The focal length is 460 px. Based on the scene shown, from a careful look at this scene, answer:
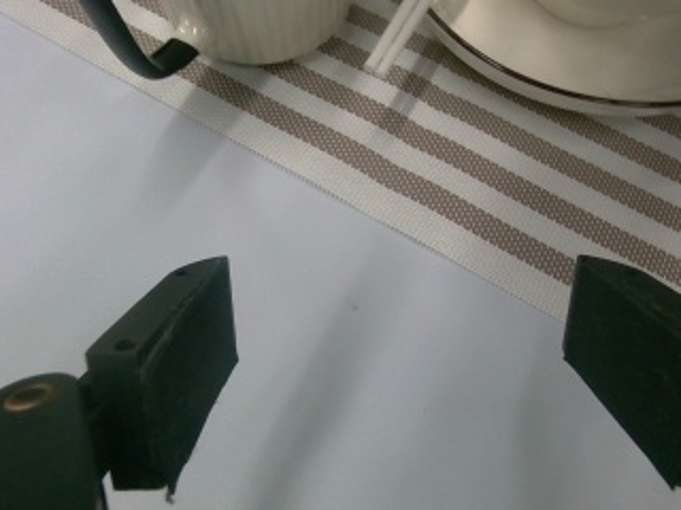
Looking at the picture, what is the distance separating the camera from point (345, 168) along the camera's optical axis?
7.45 inches

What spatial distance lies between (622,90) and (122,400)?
0.219 metres

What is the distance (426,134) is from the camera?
197mm

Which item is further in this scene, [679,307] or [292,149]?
[292,149]

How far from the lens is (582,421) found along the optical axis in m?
0.157

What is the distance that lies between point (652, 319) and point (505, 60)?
6.66 inches

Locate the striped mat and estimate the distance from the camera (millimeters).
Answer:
(543, 200), 187 millimeters

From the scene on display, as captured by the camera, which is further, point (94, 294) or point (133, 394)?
point (94, 294)

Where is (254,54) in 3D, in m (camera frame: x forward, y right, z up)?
(0.194, -0.036, 0.084)

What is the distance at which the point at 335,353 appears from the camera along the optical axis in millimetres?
165

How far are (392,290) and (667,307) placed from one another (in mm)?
113

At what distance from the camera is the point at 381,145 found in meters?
0.194

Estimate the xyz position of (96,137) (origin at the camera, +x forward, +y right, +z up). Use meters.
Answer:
(0.194, -0.101, 0.049)

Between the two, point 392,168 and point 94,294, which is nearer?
point 94,294

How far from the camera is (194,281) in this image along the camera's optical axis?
8.3cm

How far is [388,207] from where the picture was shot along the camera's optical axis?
185 millimetres

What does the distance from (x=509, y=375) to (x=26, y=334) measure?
17.2 centimetres

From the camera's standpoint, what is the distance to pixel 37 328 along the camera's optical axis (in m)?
0.167
